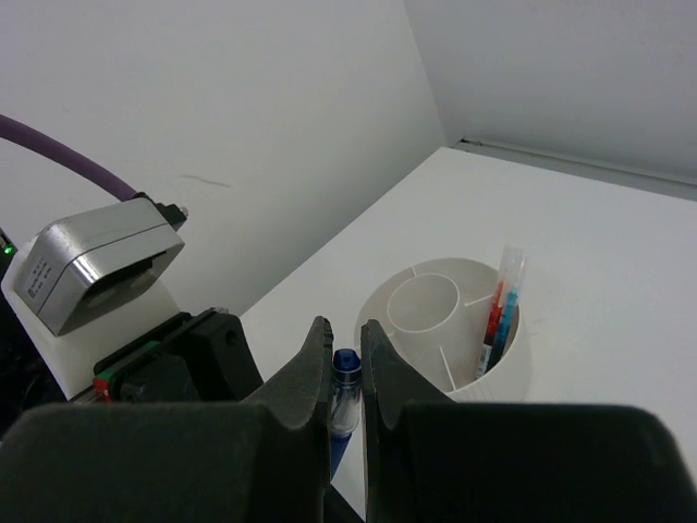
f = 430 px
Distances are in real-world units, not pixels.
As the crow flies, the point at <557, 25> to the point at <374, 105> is 0.30 m.
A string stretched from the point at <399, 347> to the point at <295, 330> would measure 0.22 m.
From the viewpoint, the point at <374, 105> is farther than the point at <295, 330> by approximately 0.17 m.
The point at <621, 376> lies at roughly 0.36 m from the camera.
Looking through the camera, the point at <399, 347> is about 0.37 m away.
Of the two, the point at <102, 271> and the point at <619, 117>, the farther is the point at <619, 117>.
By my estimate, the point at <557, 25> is 0.52 m from the camera.
